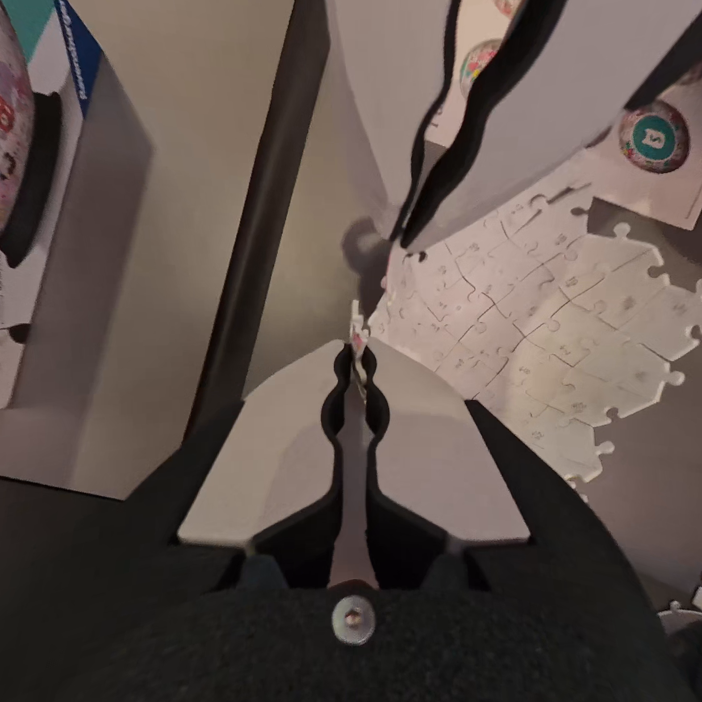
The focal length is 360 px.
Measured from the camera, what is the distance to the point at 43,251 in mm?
187

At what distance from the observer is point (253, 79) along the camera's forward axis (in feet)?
0.666

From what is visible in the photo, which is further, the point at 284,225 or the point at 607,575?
the point at 284,225

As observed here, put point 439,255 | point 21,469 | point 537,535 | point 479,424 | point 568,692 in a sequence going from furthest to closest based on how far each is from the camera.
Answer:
point 21,469 → point 439,255 → point 479,424 → point 537,535 → point 568,692

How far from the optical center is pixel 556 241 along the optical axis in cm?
16.2

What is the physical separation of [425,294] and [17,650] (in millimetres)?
274

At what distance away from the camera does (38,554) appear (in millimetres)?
184

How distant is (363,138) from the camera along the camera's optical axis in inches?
3.36

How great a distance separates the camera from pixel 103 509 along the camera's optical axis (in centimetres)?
18.7

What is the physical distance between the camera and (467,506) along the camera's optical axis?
6.6 cm

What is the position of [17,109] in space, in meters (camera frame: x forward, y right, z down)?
(0.160, -0.138, -0.100)

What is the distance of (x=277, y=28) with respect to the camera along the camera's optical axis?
0.672 feet

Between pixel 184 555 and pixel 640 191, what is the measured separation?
285 millimetres

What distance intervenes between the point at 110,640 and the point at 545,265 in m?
0.190

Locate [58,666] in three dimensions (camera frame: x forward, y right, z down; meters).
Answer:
(0.047, -0.039, 0.042)

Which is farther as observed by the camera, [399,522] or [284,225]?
[284,225]

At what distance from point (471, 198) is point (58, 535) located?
0.801ft

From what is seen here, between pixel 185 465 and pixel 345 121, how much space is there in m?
0.085

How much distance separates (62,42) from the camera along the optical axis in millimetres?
173

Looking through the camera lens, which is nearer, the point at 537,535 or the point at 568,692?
the point at 568,692

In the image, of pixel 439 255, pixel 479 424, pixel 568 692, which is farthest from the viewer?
pixel 439 255

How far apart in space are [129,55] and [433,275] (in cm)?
19.6

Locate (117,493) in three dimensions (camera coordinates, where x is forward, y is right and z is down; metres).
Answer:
(0.189, -0.122, 0.076)
